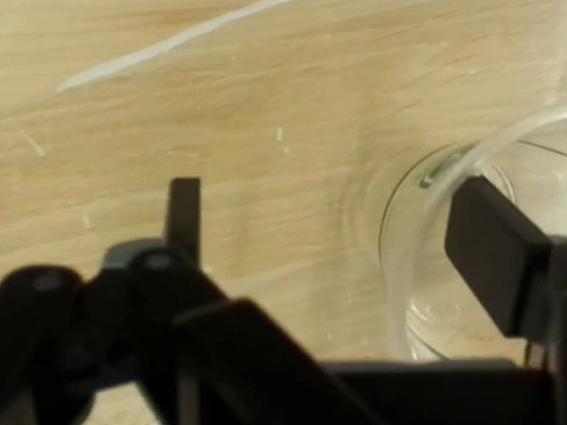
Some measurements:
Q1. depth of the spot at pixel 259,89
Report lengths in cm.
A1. That's 24.7 centimetres.

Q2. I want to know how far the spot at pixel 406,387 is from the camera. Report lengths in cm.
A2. It's 9.3 centimetres away.

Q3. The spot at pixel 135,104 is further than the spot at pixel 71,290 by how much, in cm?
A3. Estimated 14.0 centimetres.

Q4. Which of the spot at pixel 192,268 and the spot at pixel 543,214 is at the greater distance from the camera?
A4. The spot at pixel 543,214, it's more distant.

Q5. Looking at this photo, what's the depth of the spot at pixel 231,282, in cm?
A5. Maybe 24.7 centimetres.

